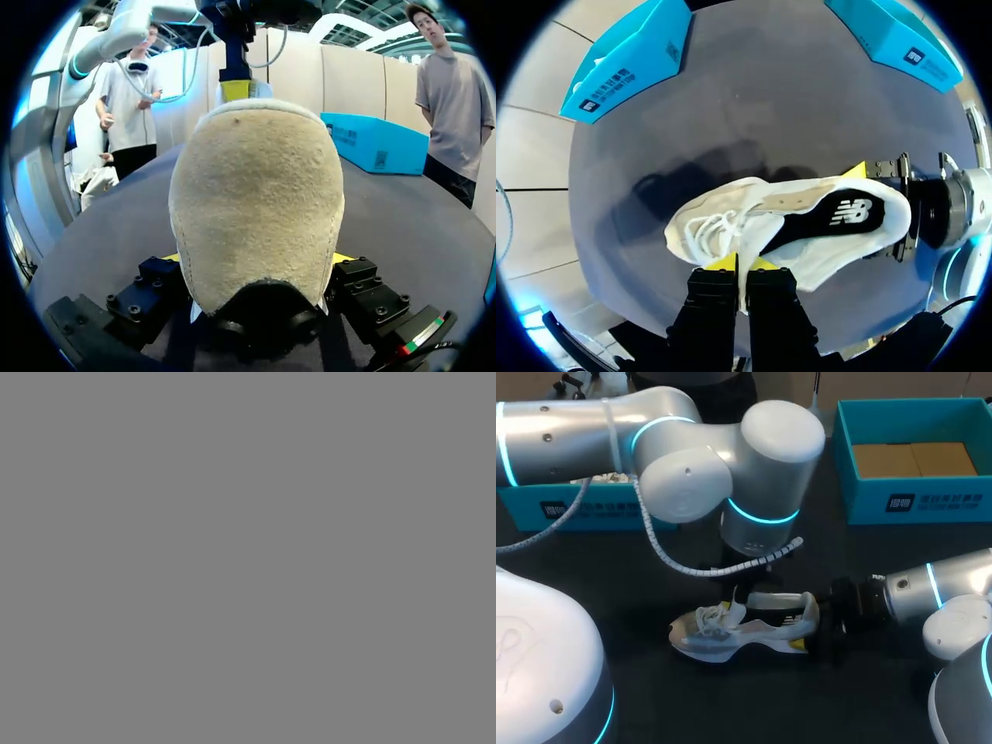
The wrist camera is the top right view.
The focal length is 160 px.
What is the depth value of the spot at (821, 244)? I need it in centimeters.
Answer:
16.6 centimeters
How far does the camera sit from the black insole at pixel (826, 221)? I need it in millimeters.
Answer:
178 millimeters
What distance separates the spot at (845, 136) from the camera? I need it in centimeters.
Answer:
20.0 centimeters
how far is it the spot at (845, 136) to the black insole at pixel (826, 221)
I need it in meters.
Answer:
0.131 meters
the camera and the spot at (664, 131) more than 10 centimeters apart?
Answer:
Yes
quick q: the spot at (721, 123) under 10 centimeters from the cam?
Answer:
No
